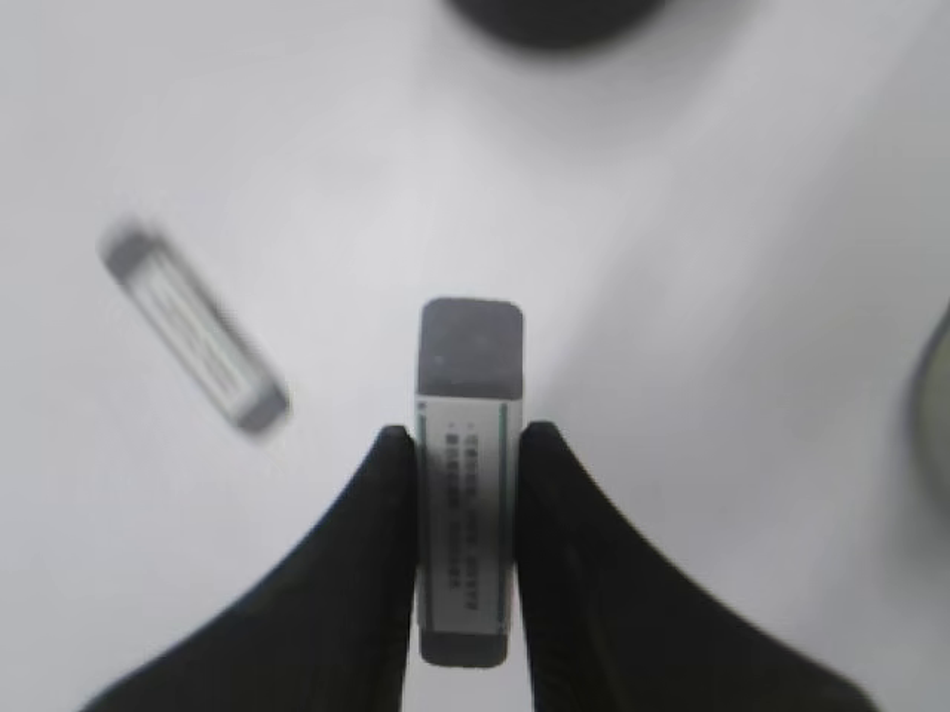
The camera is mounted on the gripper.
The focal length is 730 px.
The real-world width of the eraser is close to 1.4 cm.
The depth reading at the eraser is 10.4 cm.
